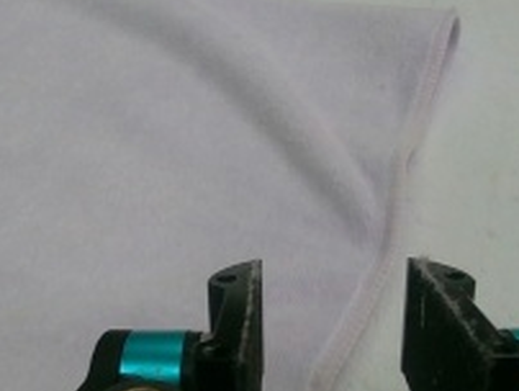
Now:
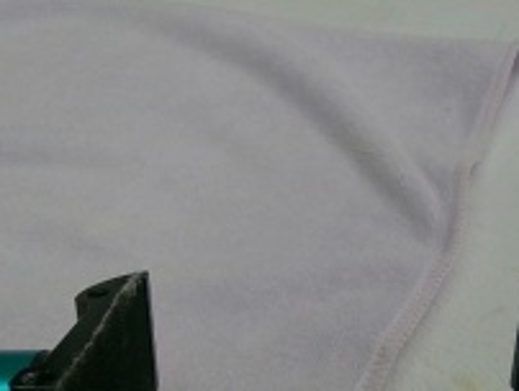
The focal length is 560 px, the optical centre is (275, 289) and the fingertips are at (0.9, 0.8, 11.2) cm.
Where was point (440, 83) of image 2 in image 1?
[373, 58]
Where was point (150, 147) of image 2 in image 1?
[53, 144]
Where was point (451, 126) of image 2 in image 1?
[386, 108]
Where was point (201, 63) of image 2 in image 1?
[111, 39]
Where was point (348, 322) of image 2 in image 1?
[278, 346]
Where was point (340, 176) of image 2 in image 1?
[267, 171]
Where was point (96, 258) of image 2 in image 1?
out of view
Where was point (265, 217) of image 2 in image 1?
[185, 223]
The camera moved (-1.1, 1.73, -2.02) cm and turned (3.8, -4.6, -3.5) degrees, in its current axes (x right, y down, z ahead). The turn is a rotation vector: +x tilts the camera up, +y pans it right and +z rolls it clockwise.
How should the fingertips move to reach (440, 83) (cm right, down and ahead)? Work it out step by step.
In image 1: (373, 58)
Lens distortion: small
Corrected for the turn = (373, 58) rotated by (-3.8, 4.6, 3.5) degrees = (430, 104)
Shift in y = 104 - 83 = 21 px
Pixels from centre = 104 - 289 = -185 px
Depth = (focal length × move down - pixels from centre × move ahead) / shift = (560 × 1.73 - (-185) × (-2.02)) / 21 = (968.8 - 373.7) / 21 = 595.1 / 21 = 28.3 cm
Right of the camera = (x - centre x) × depth / focal length = (440 - 275) × 28.3 / 560 = 8.3 cm
Down from the camera = (y - centre y) × depth / focal length = (83 - 289) × 28.3 / 560 = -10.4 cm
From the fingertips = (right, down, depth) - fingertips = (8.3, -10.4, 28.3) - (0.9, 0.8, 11.2) = (7.4, -11.2, 17.1) cm
If I closed now, would that point be between the fingertips? no
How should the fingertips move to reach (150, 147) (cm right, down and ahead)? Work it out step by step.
In image 1: (53, 144)
Lens distortion: small
Corrected for the turn = (53, 144) rotated by (-3.8, 4.6, 3.5) degrees = (114, 175)
Shift in x = 114 - 150 = -36 px
Pixels from centre = 114 - 275 = -161 px
Depth = (focal length × move right - pixels from centre × move ahead) / shift = (560 × (-1.1) - (-161) × (-2.02)) / (-36) = (-616 - 325.22) / (-36) = -941.22 / (-36) = 26.1 cm
Right of the camera = (x - centre x) × depth / focal length = (150 - 275) × 26.1 / 560 = -5.8 cm
Down from the camera = (y - centre y) × depth / focal length = (147 - 289) × 26.1 / 560 = -6.6 cm
From the fingertips = (right, down, depth) - fingertips = (-5.8, -6.6, 26.1) - (0.9, 0.8, 11.2) = (-6.7, -7.4, 14.9) cm
If I closed now, would that point be between the fingertips? no
